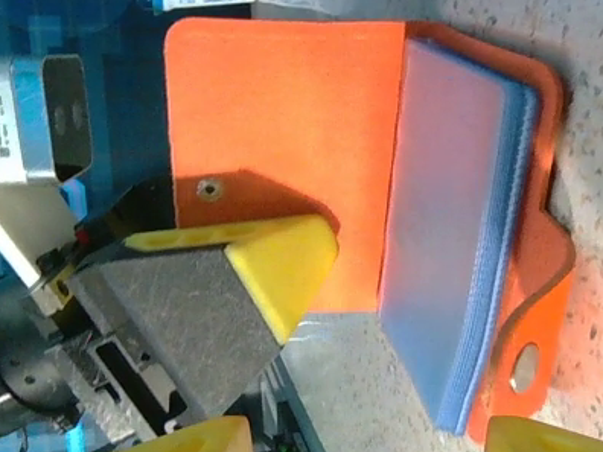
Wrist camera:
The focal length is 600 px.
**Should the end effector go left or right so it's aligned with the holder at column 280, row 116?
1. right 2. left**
2

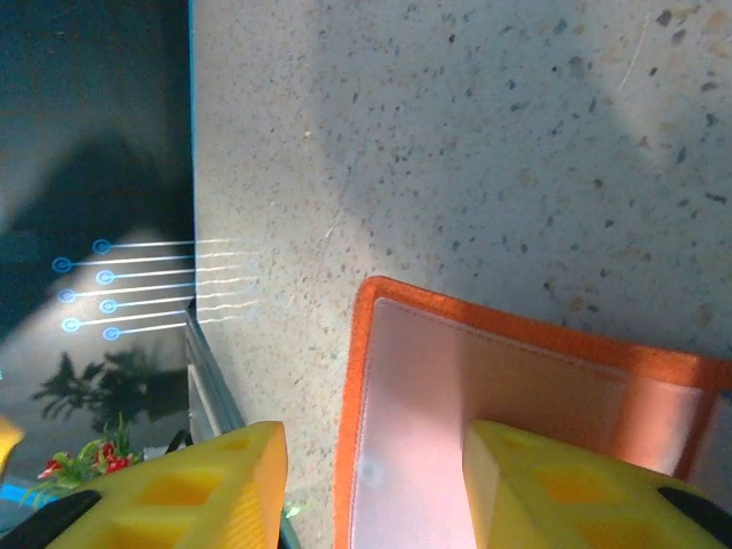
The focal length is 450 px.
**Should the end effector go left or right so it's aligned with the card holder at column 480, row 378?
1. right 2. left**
1

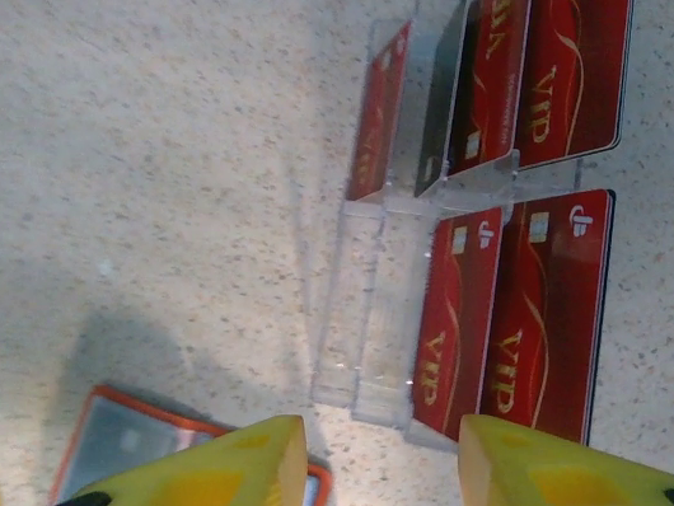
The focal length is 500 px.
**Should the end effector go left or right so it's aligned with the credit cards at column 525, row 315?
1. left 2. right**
2

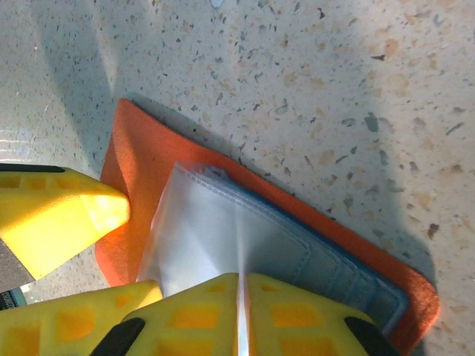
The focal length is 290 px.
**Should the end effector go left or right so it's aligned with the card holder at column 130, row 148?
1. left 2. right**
1

